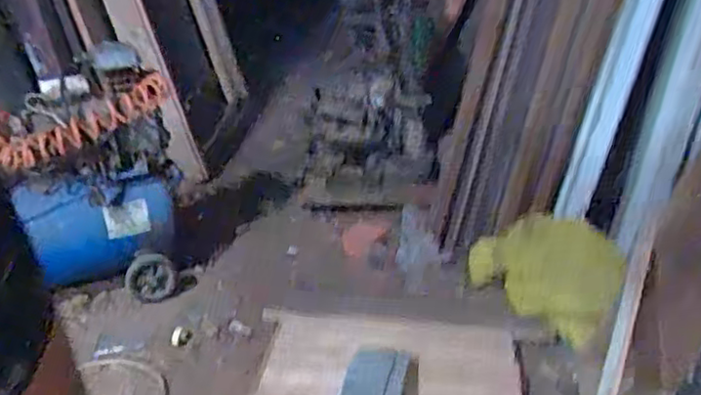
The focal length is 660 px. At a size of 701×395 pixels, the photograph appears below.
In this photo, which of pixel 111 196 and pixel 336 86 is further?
pixel 336 86

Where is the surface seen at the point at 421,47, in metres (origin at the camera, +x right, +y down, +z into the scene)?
(0.200, -0.424, 1.863)

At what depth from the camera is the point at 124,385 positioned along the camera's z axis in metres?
1.327

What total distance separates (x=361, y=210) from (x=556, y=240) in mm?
600

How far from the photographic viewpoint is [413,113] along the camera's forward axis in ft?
5.945

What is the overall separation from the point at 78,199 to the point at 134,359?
363 millimetres

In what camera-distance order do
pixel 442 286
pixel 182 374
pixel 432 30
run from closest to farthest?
1. pixel 182 374
2. pixel 442 286
3. pixel 432 30

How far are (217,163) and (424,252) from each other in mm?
955

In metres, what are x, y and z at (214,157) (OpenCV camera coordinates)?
(-0.469, -0.136, 2.272)

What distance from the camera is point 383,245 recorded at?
1.617 m

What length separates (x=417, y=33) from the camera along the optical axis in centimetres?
185.5

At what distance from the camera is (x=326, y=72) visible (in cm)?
211.2

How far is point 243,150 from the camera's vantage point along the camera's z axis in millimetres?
2146

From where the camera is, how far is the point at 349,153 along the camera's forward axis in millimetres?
1916

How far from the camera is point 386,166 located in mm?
1846

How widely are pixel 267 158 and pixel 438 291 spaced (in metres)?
0.845

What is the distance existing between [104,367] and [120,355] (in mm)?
37

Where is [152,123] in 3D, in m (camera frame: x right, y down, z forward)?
(-0.441, -0.164, 1.469)

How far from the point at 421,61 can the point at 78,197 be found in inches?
38.66

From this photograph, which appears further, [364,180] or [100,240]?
[364,180]

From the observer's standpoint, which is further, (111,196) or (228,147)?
(228,147)

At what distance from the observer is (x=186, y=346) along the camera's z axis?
54.30 inches

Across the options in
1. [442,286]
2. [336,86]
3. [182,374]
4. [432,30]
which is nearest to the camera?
[182,374]
